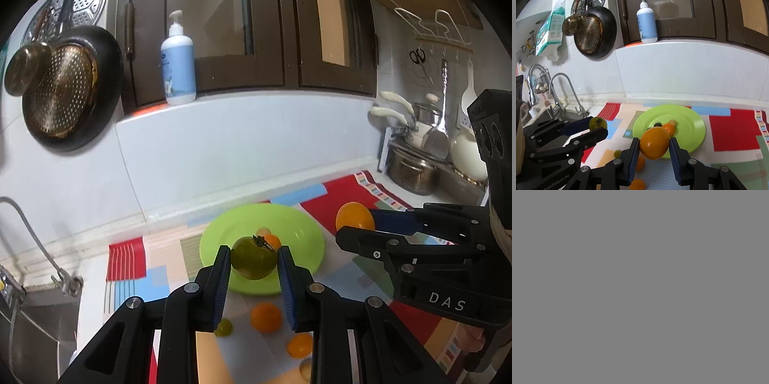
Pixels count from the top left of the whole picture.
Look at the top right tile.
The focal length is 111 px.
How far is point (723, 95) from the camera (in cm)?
35.3
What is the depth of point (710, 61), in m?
0.295
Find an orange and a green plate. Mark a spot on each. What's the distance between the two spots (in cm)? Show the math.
Orange: pixel (654, 143), depth ~ 10.5 cm
Green plate: pixel (690, 130), depth ~ 31.3 cm
Gap across the image ~ 11.1 cm
Depth gap = 31.3 - 10.5 = 20.8 cm
Straight-line distance = sqrt(gap across the image**2 + depth gap**2) = sqrt(11.1**2 + 20.8**2) = 23.6 cm
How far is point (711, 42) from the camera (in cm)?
28.3
